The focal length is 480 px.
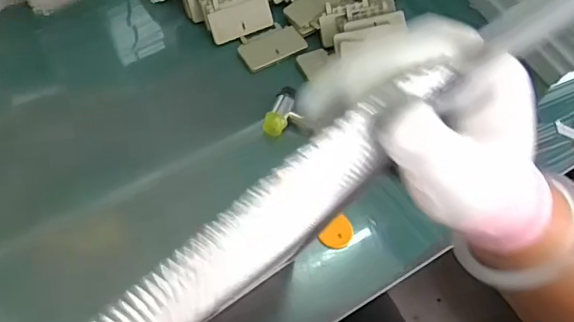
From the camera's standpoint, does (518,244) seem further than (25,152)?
No

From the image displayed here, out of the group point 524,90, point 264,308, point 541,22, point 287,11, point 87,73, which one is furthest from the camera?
point 87,73

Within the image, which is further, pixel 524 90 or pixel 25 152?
pixel 25 152

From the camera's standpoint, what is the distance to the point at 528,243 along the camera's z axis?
262 mm

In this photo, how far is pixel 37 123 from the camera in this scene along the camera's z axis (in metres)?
0.681

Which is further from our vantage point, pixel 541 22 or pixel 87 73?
pixel 87 73

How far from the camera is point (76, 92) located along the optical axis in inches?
27.74

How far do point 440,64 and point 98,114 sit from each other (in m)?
0.643

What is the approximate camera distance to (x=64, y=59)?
2.233 feet

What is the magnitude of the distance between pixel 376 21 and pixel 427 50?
0.475 metres

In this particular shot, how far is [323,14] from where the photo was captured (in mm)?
632

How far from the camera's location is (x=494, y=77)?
0.200 metres

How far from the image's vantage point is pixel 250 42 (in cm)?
62.2

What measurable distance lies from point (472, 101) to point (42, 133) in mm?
651

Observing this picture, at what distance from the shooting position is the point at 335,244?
20.18 inches

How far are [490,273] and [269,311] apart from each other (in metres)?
0.301

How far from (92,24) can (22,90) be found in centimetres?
13.8

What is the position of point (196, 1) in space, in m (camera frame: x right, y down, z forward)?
(-0.119, -0.208, 0.620)

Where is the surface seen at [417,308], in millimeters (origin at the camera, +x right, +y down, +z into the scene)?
(317, 365, 1227)

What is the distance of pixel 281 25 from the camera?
0.649 m

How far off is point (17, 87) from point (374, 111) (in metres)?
0.634

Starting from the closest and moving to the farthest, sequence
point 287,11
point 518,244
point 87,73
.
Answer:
1. point 518,244
2. point 287,11
3. point 87,73

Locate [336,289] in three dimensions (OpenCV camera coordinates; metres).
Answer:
(0.054, 0.145, 0.553)
